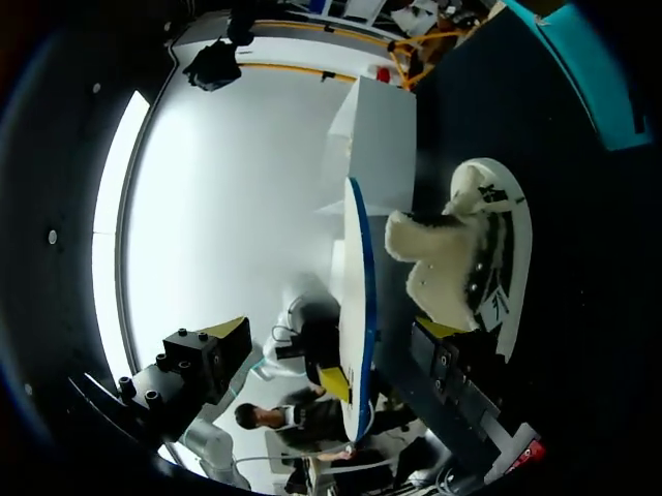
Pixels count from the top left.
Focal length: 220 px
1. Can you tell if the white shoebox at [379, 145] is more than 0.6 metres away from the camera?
no
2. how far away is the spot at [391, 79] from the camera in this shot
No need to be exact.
approx. 1.71 metres
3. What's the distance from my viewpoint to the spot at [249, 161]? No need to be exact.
approx. 1.53 metres
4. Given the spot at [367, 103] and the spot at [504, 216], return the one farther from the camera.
the spot at [367, 103]
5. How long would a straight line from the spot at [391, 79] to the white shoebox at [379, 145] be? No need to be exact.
approx. 2.08 metres
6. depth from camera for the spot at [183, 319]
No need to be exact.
approx. 1.45 metres
